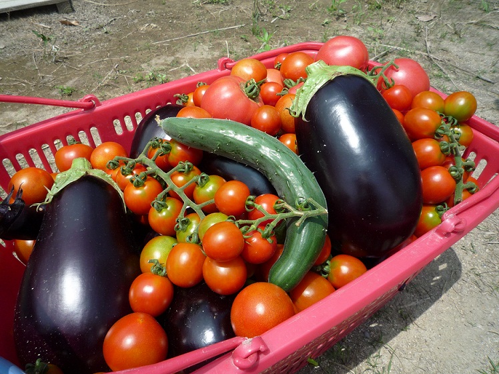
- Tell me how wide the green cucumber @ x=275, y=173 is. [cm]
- Width-wise, the green cucumber @ x=275, y=173 comes in at 2.9 cm.
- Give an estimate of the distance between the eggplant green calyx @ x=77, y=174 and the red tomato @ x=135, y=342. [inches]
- The distance separating the eggplant green calyx @ x=77, y=174 and the red tomato @ x=135, y=342 is roughly 6.7 in.
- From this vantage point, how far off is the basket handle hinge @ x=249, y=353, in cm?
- The basket handle hinge @ x=249, y=353 sits 29.4 cm from the camera.
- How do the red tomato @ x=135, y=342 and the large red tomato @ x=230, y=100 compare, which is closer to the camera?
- Between the red tomato @ x=135, y=342 and the large red tomato @ x=230, y=100, the one that comes first in depth is the red tomato.
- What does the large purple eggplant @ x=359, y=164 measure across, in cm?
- A gripper closing on the large purple eggplant @ x=359, y=164 needs an opening of about 7.9 cm.
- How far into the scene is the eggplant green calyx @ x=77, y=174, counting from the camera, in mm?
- The depth of the eggplant green calyx @ x=77, y=174 is 438 mm.
